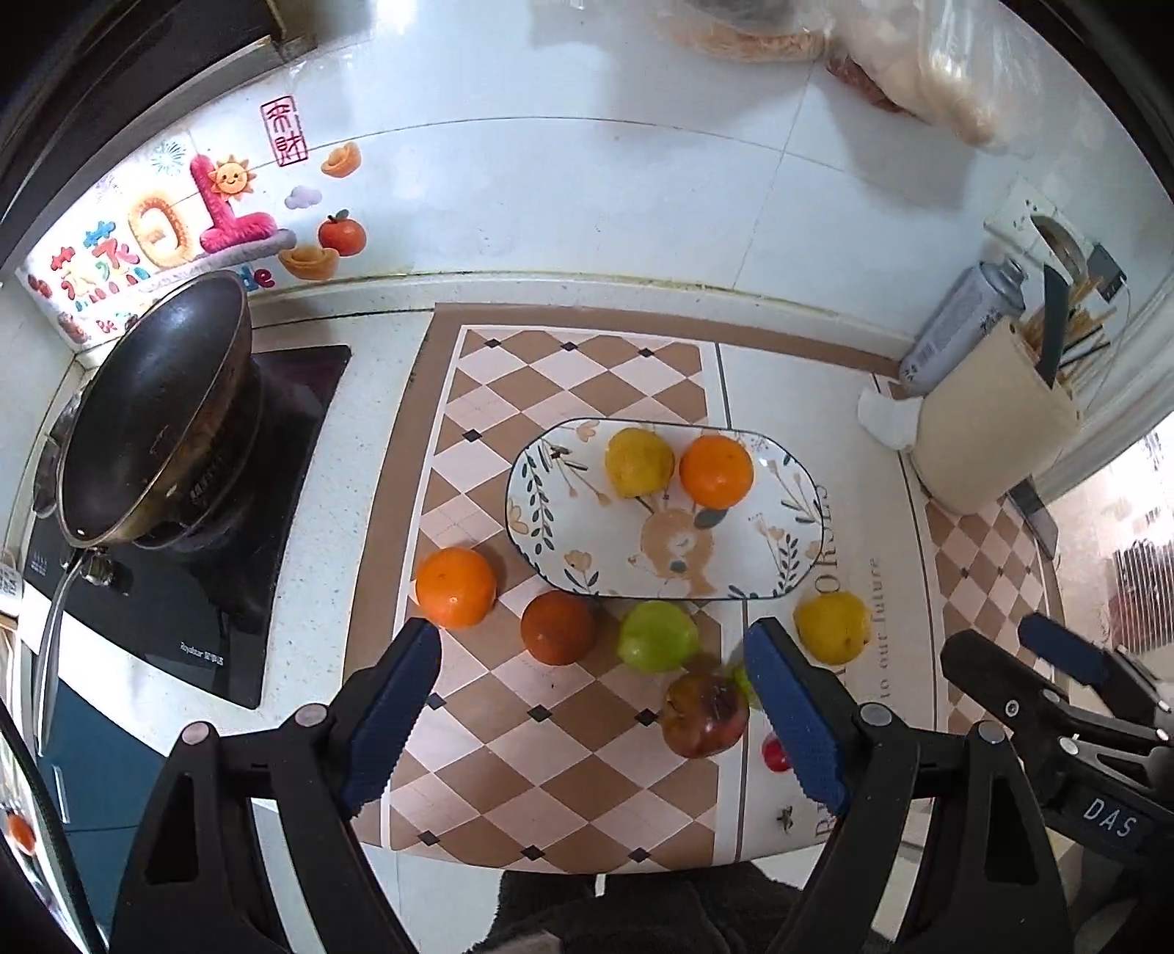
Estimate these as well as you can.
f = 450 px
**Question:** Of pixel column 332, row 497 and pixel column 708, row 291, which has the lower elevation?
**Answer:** Pixel column 332, row 497.

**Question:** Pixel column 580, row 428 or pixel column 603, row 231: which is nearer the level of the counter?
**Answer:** Pixel column 580, row 428.

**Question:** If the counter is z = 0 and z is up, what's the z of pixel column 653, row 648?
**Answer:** 1.9 in.

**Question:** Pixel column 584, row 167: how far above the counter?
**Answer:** 7.1 in.

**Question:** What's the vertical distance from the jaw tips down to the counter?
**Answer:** 9.0 in.

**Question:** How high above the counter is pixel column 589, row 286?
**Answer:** 1.4 in.

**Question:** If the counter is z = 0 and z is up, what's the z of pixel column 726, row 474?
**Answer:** 2.1 in.

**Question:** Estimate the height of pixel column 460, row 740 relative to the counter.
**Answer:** 0.0 in.

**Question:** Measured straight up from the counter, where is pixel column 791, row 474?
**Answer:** 0.9 in.

